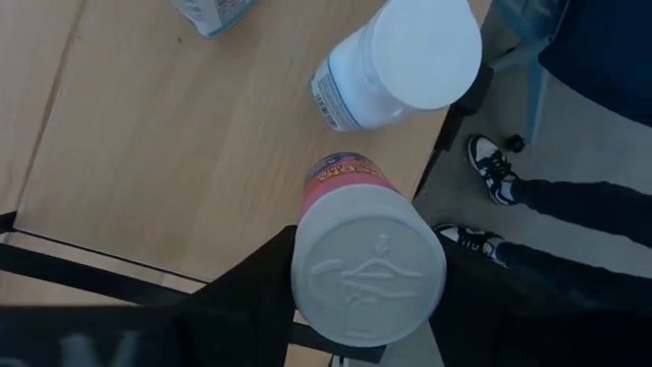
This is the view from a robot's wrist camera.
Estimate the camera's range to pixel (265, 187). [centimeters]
18.6 centimeters.
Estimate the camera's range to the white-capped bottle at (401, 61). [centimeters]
10.6 centimeters.
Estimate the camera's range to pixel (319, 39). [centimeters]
18.1 centimeters.
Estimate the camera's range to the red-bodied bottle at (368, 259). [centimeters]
8.0 centimeters.
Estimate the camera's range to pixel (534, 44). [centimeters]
86.0 centimeters.
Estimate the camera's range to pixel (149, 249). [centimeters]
17.8 centimeters.
